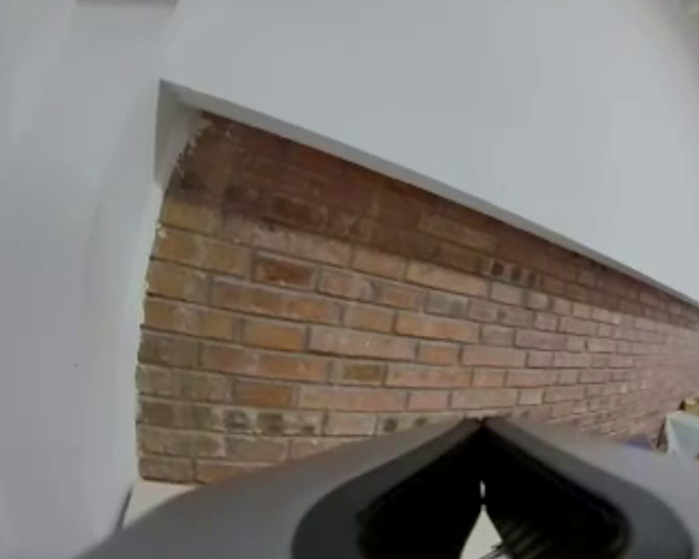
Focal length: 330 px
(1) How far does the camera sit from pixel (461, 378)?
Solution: 77.3 cm or so.
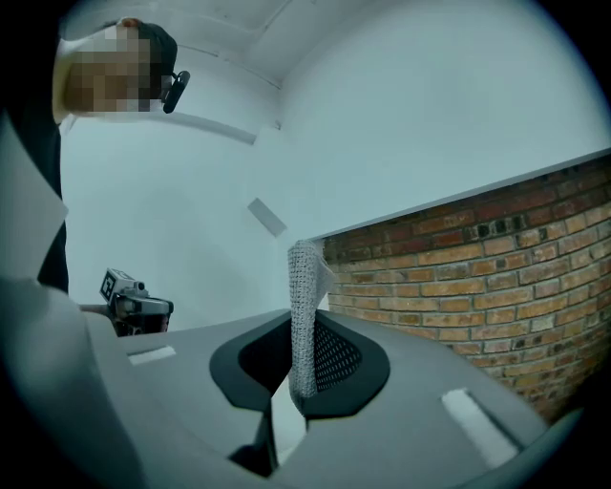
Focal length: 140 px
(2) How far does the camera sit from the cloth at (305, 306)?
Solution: 8.2 cm or so.
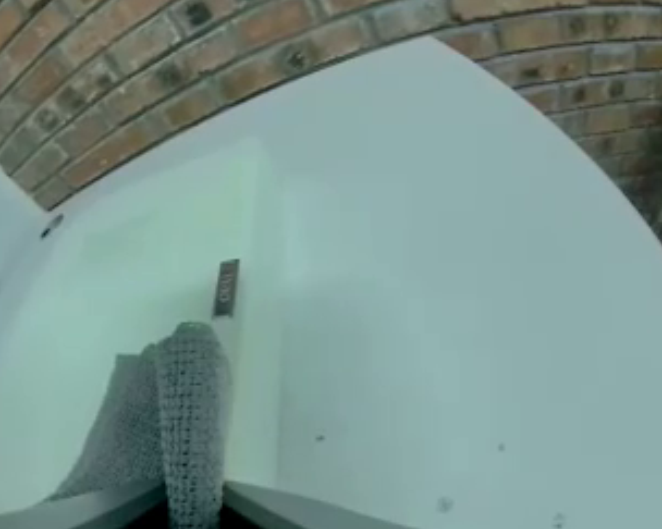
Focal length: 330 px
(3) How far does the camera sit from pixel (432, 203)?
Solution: 24.6 cm or so.
